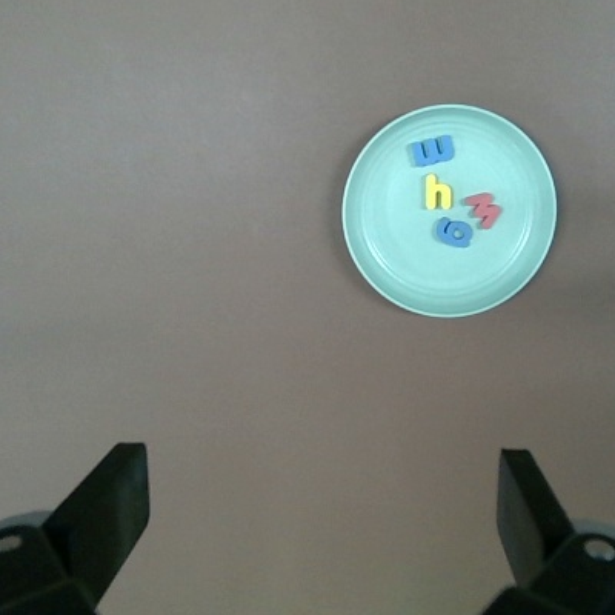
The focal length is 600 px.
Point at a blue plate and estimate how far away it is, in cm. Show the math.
Location: (454, 257)
Opposite edges: (373, 286), (525, 135)
Size in pixels = √((525 − 373)² + (286 − 135)²) = 214 px
Real size ≈ 19.8 cm
Depth = focal length × real size ÷ size in pixels = 600 × 19.8 ÷ 214 = 55.5 cm
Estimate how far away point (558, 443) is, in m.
0.616
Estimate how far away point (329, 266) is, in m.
0.596
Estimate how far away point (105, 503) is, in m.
0.125
